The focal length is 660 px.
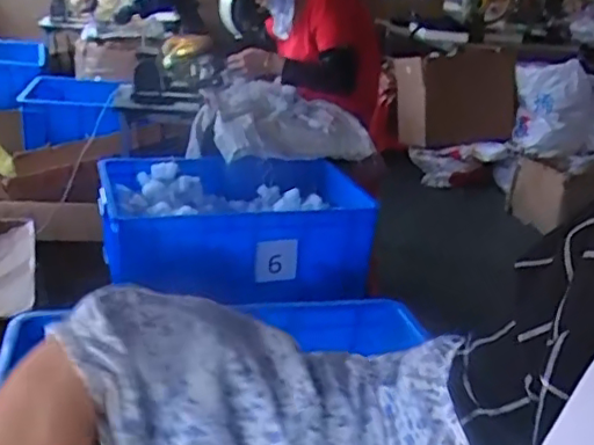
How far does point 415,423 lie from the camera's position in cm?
33.5

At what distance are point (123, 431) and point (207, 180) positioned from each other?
4.595ft

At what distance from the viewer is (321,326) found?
107.0cm

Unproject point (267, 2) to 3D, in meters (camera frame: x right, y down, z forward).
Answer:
(-0.094, -0.695, 2.095)

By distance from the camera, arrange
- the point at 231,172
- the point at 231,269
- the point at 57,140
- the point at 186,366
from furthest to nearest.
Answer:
the point at 57,140, the point at 231,172, the point at 231,269, the point at 186,366

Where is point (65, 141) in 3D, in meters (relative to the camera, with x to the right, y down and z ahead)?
(-0.720, -0.251, 2.043)

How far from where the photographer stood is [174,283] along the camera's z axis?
4.638 ft

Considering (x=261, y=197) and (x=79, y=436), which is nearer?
(x=79, y=436)

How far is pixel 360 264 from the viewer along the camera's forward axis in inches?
64.39

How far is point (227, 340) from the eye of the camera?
1.097 ft

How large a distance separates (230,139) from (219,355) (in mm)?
1516

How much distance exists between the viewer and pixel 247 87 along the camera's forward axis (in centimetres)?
200.4

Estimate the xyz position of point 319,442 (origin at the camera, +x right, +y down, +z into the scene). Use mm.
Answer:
(12, 114, 343)

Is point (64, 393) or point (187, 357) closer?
point (64, 393)

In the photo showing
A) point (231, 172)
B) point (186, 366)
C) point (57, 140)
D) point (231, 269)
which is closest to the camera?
point (186, 366)

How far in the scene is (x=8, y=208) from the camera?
1793 millimetres

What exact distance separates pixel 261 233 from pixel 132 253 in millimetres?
282

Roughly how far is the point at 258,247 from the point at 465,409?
1.158 m

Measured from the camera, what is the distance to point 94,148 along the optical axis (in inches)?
78.53

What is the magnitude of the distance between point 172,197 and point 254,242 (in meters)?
0.255

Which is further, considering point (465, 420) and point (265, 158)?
point (265, 158)

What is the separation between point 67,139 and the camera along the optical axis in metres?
2.048

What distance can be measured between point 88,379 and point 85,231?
1765 millimetres
